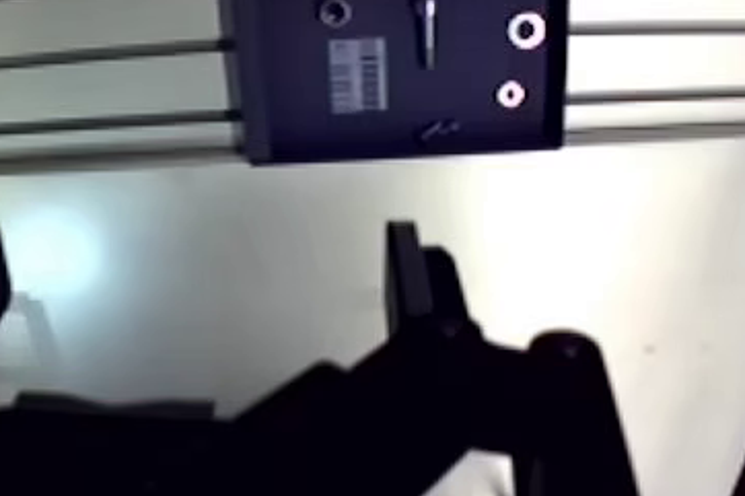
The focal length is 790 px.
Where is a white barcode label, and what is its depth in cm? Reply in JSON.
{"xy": [357, 54], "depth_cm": 51.1}
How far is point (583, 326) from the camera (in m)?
0.594
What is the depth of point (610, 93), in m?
0.532
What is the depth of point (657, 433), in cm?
64.4
